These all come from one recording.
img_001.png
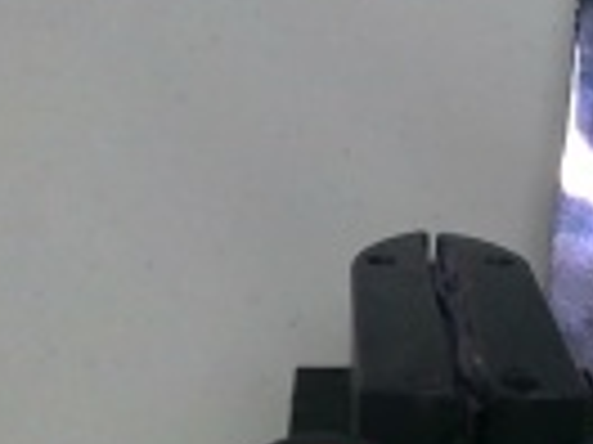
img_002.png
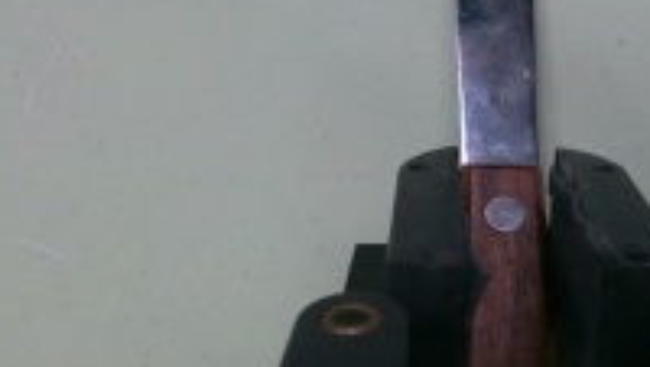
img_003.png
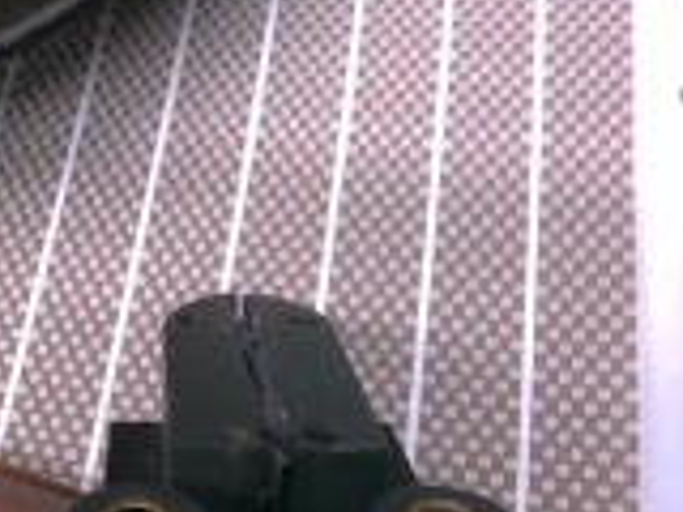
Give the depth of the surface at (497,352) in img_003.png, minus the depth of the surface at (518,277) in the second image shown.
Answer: 3.4 centimeters
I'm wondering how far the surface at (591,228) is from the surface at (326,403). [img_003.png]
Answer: 5.9 centimeters
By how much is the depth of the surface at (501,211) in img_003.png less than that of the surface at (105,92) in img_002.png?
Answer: 3.3 centimeters
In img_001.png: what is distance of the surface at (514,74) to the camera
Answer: 13.6 centimeters
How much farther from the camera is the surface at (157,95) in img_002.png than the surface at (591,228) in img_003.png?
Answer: 2.8 centimeters
